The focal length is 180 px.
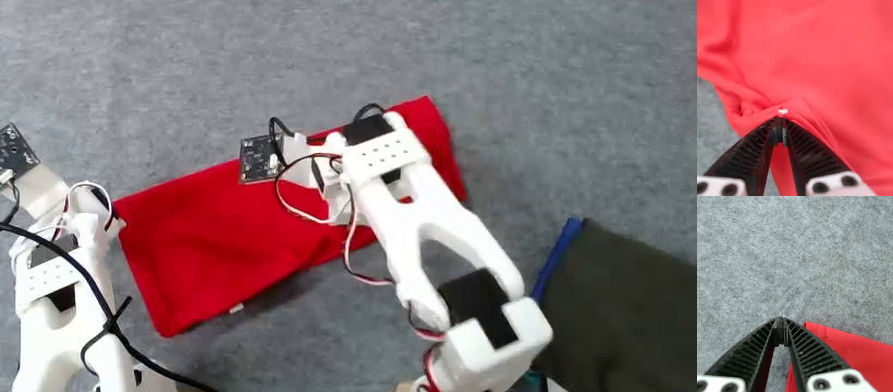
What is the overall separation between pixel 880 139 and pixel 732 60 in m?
0.13

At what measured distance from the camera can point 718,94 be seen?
132 mm

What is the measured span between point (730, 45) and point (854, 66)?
0.09 m

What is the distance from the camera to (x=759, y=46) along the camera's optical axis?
126mm

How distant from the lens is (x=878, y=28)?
5.09 inches

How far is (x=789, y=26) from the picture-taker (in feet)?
0.41

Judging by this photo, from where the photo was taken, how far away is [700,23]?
4.63 inches

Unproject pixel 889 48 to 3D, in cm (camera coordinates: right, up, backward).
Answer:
(6.8, 3.6, -13.5)

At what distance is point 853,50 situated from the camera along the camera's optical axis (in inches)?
5.23

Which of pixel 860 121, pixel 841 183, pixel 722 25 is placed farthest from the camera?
pixel 860 121

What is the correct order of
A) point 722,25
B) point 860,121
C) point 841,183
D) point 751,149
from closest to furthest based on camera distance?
point 841,183, point 751,149, point 722,25, point 860,121

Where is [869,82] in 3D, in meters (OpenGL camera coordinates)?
(0.056, 0.011, -0.139)

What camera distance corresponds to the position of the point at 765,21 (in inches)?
4.89

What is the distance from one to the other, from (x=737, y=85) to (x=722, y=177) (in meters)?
0.07

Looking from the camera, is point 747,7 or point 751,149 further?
point 747,7

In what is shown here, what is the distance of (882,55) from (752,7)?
0.10 m

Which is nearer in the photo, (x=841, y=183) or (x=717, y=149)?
(x=841, y=183)

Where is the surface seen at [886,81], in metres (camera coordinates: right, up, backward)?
(0.068, 0.012, -0.140)

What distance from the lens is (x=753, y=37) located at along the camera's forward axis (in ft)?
0.41

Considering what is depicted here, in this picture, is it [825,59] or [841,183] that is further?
[825,59]

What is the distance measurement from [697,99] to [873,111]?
135mm

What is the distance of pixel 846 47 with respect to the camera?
0.13m
